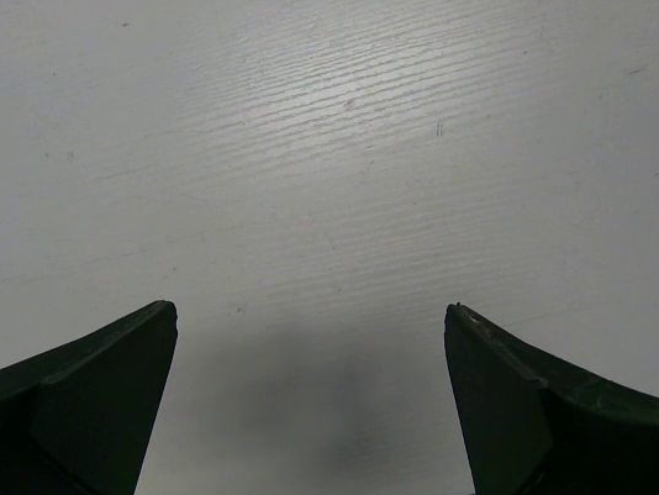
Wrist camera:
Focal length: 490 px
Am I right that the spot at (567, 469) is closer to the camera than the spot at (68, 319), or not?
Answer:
yes
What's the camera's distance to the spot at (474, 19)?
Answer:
247 mm
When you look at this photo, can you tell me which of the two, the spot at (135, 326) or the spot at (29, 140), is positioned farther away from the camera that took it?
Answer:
the spot at (29, 140)
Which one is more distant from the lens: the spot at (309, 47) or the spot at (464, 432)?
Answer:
the spot at (309, 47)
